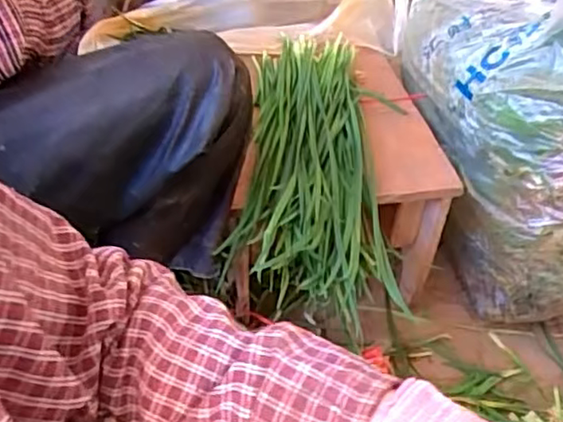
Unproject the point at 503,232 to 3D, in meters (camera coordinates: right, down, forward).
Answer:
(0.318, 0.031, 0.892)

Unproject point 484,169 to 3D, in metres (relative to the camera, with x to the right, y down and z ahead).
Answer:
(0.289, -0.060, 0.888)

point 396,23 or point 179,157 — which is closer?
point 179,157

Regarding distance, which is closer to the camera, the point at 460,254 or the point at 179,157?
the point at 179,157

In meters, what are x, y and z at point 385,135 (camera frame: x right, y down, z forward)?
(0.157, -0.113, 0.945)

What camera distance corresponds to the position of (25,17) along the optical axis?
607mm

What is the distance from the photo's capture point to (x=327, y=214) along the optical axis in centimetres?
75.2

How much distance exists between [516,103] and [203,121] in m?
0.420

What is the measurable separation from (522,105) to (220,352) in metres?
0.608

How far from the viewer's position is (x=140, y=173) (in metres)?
0.655

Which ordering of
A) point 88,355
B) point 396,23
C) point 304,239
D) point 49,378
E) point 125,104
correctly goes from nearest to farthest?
point 49,378
point 88,355
point 125,104
point 304,239
point 396,23

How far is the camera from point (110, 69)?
0.626 metres

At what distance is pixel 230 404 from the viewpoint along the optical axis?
1.097 ft

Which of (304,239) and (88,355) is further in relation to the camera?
(304,239)

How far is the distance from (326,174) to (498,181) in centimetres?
26.1

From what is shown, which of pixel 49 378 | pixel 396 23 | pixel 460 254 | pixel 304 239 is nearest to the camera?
pixel 49 378

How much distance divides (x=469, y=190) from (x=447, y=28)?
10.36 inches

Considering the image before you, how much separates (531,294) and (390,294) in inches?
10.94

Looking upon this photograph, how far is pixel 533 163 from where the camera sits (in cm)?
82.6

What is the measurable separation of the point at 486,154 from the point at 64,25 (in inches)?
22.21

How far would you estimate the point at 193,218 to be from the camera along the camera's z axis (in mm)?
753

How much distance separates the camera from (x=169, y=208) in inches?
28.20

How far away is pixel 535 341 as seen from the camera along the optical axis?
0.983 m
